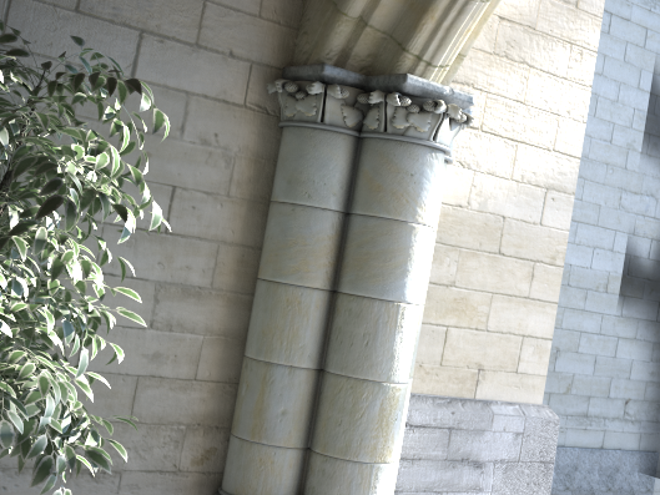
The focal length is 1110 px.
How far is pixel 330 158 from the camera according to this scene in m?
3.19

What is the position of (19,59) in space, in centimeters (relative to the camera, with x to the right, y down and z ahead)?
(-80, -49, 287)

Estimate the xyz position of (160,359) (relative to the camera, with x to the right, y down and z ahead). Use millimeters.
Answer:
(-481, 318, 3171)

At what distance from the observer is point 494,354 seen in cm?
392

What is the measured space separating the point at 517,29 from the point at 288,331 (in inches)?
56.9

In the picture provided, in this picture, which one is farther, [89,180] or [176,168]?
[176,168]

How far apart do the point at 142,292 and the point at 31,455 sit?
0.90 m

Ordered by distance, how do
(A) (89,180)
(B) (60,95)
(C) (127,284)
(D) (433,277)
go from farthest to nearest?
(D) (433,277) > (C) (127,284) > (B) (60,95) > (A) (89,180)

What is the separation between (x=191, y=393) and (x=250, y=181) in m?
0.64

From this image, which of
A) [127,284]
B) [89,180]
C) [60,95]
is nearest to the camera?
[89,180]

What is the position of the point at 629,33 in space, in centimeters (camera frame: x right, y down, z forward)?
(194, -139, 704)

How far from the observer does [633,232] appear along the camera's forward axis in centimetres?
455

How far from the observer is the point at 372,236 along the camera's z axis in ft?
10.3

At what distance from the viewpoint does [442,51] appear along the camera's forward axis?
3151 millimetres

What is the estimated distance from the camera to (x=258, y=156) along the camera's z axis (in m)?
3.30

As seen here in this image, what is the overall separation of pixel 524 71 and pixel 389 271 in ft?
3.78

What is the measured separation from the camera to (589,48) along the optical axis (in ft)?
13.4

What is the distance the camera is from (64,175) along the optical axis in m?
2.27

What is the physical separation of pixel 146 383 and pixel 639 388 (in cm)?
217

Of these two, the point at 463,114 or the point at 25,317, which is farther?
the point at 463,114

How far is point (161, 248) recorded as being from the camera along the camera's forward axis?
10.3 ft

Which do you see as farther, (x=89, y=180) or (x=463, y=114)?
(x=463, y=114)

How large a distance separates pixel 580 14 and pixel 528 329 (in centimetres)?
118
